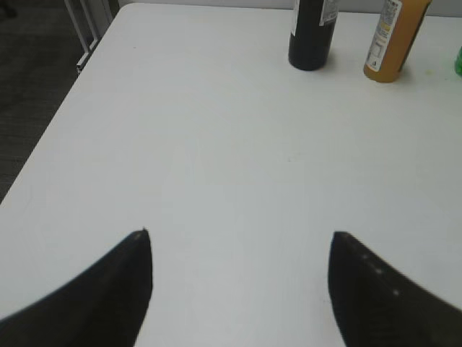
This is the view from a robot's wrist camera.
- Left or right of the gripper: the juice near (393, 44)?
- Right.
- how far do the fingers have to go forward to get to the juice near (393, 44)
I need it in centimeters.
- Roughly 39.4 cm.
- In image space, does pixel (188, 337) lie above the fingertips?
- No.
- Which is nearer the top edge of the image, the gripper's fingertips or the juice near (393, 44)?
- The juice near (393, 44).
